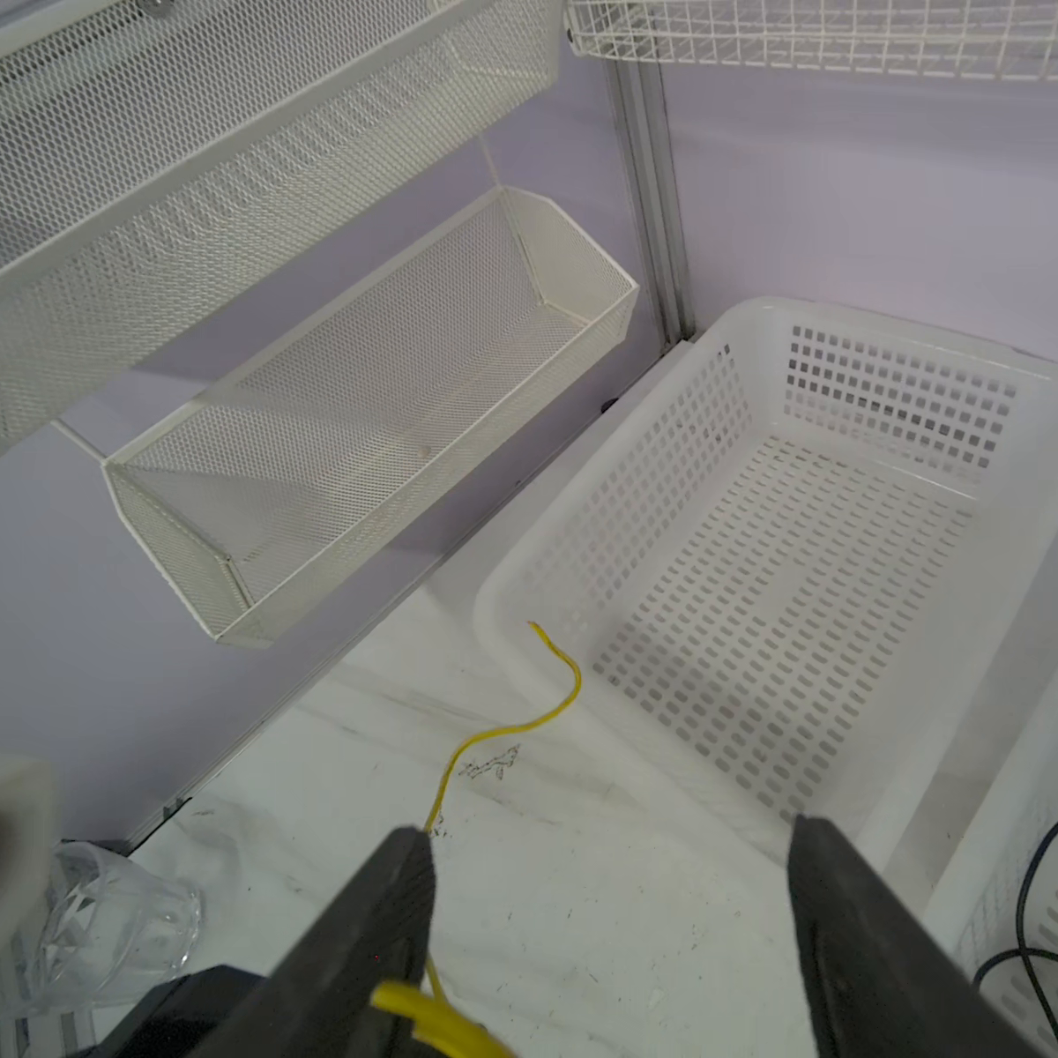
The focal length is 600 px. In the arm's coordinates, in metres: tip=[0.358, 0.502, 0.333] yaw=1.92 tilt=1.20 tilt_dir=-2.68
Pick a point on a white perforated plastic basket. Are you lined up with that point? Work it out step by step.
White perforated plastic basket: pixel (776, 567)
Where the gripper would land, going straight down: (749, 999)
Offset right in the image ≈ 0.062 m
Offset up in the image ≈ 0.244 m
Image right, in the arm's axes = (cos(yaw), sin(yaw)) = (cos(1.92), sin(1.92)) = (-0.342, 0.940)
Image up, in the arm's axes = (-sin(yaw), cos(yaw)) = (-0.940, -0.342)
Move = offset right * image right + offset up * image up = 0.062 * (-0.342, 0.940) + 0.244 * (-0.940, -0.342) = (-0.251, -0.025) m
New position = tip + move = (0.358, 0.502) + (-0.251, -0.025) = (0.107, 0.477) m
Distance to move = sqrt((-0.251)^2 + (-0.025)^2) = 0.252 m
Lined up (within 0.02 m)? 0.252 >= 0.02, so no
